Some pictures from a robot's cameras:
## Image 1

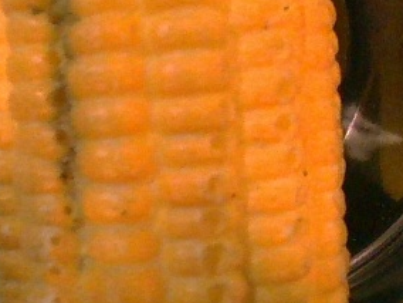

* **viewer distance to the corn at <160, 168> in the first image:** 62 millimeters
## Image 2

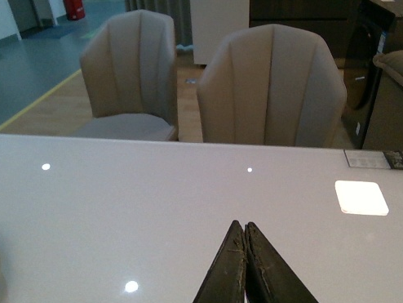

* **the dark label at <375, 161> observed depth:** 743 millimeters
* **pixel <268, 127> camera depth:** 1090 millimeters
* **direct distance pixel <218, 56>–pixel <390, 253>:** 720 millimeters
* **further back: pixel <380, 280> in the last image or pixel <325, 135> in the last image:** pixel <325, 135> in the last image
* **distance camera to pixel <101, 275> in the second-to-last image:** 62 millimeters
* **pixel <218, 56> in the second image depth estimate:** 1007 millimeters
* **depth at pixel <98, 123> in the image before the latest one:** 61 millimeters
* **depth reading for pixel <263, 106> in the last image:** 1061 millimeters
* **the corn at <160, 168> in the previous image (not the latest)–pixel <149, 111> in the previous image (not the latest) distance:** 6 millimeters
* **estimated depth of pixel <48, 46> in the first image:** 62 millimeters
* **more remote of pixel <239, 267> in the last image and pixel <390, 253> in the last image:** pixel <390, 253> in the last image
